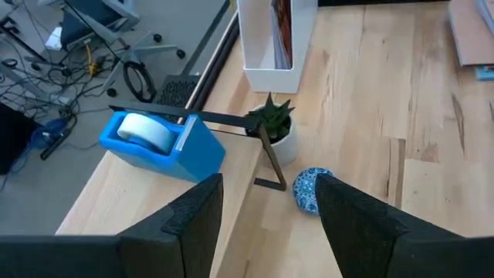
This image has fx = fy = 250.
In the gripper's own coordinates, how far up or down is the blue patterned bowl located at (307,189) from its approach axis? Down: 116 millimetres.
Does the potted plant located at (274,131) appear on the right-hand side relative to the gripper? Yes.
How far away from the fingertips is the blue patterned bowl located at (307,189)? Approx. 233 millimetres.
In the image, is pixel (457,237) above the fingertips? No.
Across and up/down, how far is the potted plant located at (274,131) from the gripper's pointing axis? Right: 23 millimetres, then down: 48 millimetres.
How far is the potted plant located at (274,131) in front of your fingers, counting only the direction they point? Approx. 227 millimetres.
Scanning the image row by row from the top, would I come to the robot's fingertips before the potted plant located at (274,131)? No.
